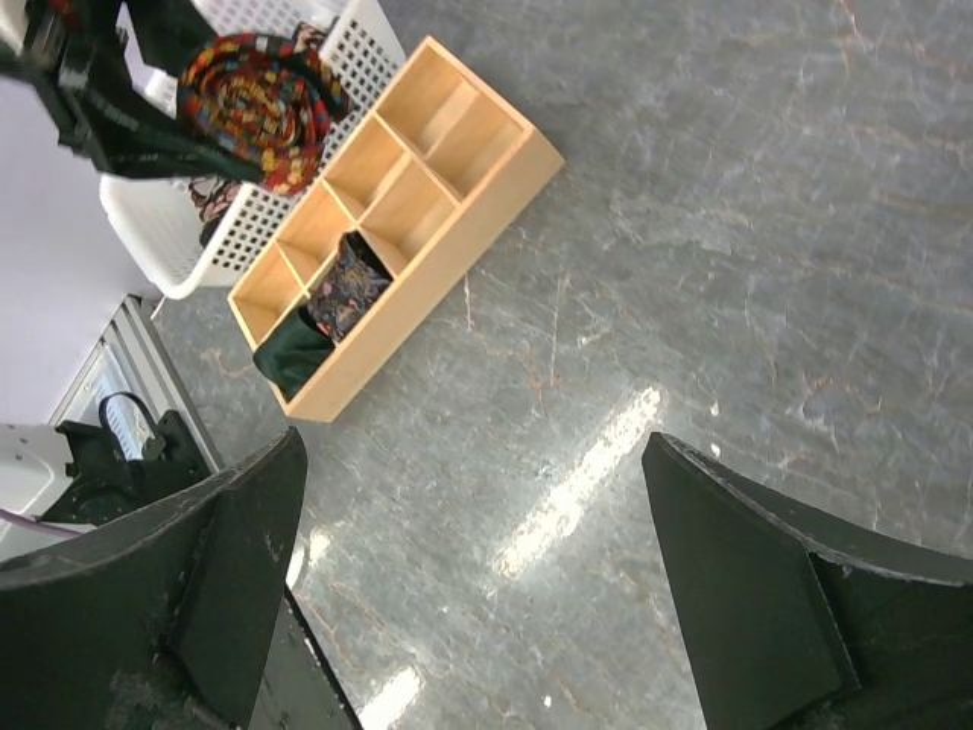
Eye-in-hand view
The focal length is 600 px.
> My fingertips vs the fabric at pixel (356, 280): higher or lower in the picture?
In the picture, the fingertips appear lower than the fabric at pixel (356, 280).
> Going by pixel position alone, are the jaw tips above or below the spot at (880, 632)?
The jaw tips appear above the spot at (880, 632) in the picture.
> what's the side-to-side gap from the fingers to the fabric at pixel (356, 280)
About 9.7 centimetres left, I think.
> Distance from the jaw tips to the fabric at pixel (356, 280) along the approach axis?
28.0 centimetres from the fingertips.
